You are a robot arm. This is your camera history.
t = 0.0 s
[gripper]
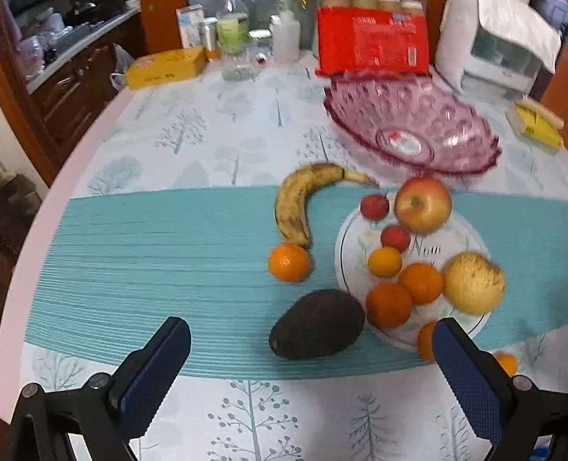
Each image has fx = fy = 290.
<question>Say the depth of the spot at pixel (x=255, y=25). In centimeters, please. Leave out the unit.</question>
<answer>57.7</answer>
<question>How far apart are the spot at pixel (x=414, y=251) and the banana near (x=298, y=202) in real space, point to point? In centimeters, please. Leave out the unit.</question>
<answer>14.4</answer>
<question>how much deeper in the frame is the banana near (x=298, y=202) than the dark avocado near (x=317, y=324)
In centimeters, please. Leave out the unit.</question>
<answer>9.8</answer>
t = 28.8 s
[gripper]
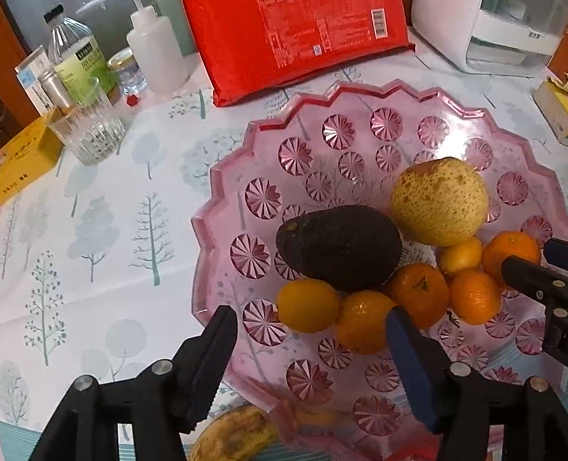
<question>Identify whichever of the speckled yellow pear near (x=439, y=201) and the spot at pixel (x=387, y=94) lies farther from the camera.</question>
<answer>spot at pixel (x=387, y=94)</answer>
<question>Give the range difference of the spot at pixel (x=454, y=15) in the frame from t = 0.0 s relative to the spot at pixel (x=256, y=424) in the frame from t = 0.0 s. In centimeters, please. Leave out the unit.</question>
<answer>23.3</answer>
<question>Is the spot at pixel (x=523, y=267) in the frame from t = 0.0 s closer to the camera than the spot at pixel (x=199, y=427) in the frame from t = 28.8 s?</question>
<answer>no</answer>
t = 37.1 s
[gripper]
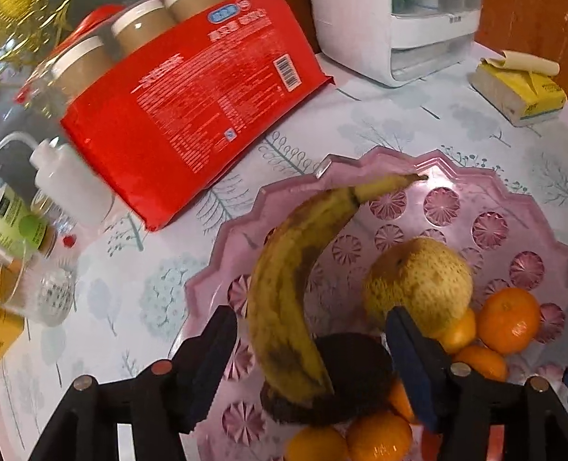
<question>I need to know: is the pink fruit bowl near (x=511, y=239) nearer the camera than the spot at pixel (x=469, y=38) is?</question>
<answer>yes</answer>
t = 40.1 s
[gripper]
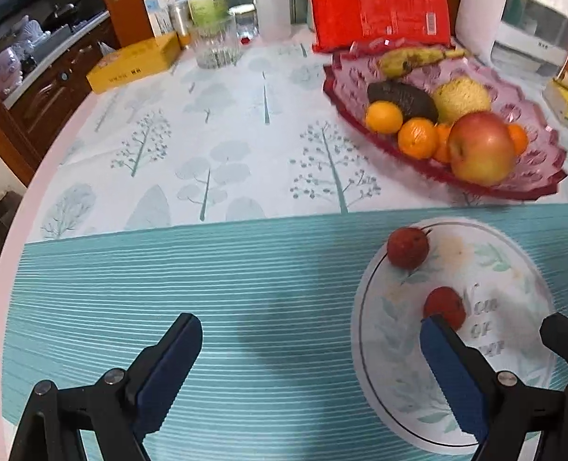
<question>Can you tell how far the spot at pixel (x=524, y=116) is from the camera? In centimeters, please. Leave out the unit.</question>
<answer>23.9</answer>
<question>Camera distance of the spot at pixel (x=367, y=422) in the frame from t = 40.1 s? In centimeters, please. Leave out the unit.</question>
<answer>15.8</answer>
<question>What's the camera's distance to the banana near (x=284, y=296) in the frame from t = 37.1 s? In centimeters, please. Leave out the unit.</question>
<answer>14.6</answer>
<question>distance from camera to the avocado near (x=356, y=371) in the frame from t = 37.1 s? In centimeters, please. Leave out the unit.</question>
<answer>13.8</answer>
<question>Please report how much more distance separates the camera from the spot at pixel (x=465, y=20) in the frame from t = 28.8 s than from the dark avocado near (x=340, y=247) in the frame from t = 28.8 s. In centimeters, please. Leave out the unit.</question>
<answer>8.3</answer>
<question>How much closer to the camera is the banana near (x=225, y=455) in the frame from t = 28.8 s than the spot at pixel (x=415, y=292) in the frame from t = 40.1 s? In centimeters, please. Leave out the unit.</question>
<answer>6.7</answer>
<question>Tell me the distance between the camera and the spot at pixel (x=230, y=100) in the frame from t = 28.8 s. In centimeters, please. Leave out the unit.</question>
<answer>29.7</answer>
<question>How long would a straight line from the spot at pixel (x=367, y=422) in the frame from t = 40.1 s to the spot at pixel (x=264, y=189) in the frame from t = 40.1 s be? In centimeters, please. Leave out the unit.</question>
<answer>21.3</answer>
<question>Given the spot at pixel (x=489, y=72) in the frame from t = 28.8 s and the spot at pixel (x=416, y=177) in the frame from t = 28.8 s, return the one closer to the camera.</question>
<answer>spot at pixel (x=416, y=177) in the frame from t = 28.8 s</answer>
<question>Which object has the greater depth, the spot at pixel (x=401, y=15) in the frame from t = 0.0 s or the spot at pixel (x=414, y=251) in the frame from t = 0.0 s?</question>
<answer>spot at pixel (x=401, y=15) in the frame from t = 0.0 s</answer>
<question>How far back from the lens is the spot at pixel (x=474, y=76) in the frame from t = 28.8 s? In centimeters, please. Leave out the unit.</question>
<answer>31.5</answer>
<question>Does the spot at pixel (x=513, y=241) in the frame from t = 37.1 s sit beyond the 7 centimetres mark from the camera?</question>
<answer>yes</answer>
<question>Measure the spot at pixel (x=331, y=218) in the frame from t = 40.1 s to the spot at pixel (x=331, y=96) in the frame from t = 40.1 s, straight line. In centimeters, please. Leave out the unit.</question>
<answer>10.7</answer>
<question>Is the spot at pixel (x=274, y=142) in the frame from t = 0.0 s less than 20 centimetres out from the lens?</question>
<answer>no</answer>
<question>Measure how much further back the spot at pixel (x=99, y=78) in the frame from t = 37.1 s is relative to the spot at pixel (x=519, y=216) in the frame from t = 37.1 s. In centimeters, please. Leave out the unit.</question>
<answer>2.6</answer>
